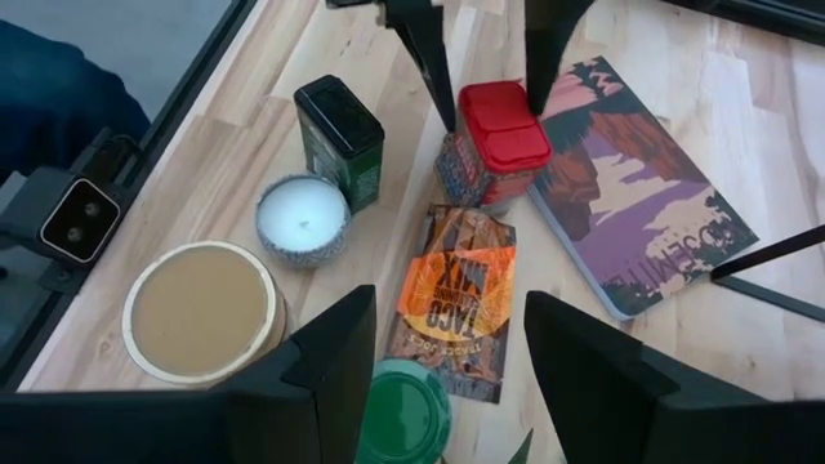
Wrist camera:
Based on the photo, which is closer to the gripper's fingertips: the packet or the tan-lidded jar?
The tan-lidded jar
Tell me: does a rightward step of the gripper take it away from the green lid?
Yes
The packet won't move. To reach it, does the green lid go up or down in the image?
Up
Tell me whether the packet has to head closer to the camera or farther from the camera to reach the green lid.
Closer
